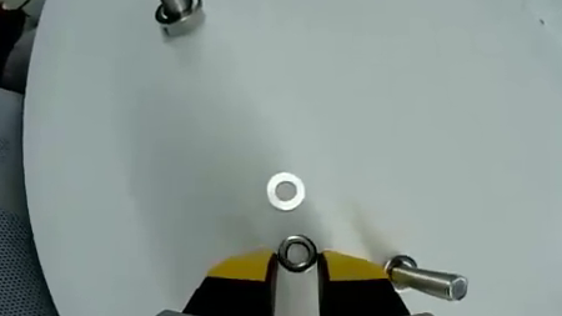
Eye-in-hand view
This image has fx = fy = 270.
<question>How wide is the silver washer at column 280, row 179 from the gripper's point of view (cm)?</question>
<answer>About 1.9 centimeters across.</answer>
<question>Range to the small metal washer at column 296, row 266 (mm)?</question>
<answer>Around 119 millimeters.</answer>
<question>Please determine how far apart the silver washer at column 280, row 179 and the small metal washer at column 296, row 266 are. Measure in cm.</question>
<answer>The distance is about 4.6 centimeters.</answer>
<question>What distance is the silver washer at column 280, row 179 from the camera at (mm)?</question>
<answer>Roughly 137 millimeters.</answer>
